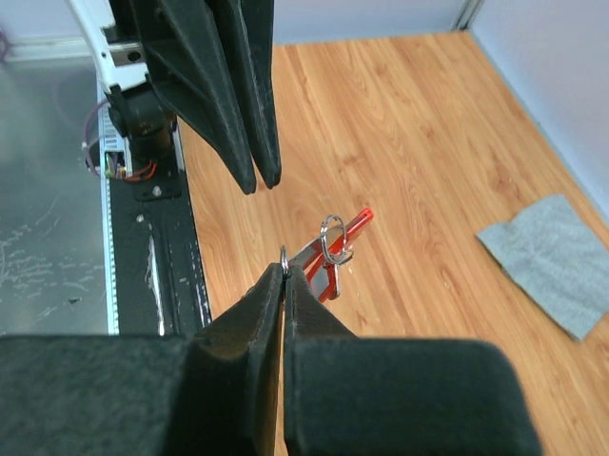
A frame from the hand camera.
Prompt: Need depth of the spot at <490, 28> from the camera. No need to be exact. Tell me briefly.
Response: That's 34 inches.

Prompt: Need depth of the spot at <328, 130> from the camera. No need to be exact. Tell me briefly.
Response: That's 27 inches.

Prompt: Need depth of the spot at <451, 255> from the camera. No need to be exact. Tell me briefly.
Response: That's 23 inches.

